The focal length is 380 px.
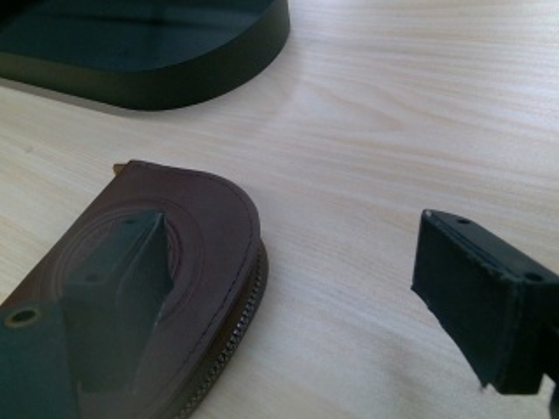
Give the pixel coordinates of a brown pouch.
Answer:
(177,262)

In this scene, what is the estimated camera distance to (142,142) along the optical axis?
218 millimetres

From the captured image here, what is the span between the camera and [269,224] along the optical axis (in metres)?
0.175

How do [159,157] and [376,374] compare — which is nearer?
[376,374]

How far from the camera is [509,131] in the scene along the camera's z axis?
0.609 ft

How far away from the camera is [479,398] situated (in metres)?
0.126

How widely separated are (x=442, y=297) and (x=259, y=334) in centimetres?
7.8

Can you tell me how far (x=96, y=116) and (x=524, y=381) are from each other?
25.2cm

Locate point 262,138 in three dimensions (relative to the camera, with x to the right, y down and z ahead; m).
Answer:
(-0.009, -0.038, 0.206)

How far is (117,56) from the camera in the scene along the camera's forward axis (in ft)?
0.903

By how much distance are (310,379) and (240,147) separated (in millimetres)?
121

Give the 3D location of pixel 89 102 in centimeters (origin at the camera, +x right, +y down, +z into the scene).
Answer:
(-12.8, -7.3, 24.8)

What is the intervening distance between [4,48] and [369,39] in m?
0.309

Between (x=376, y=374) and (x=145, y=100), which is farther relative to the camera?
(x=145, y=100)

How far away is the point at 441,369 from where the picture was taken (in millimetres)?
132

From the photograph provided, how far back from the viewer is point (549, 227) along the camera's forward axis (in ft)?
0.511

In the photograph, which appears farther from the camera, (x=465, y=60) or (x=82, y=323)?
(x=465, y=60)

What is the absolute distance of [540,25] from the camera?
0.226 m
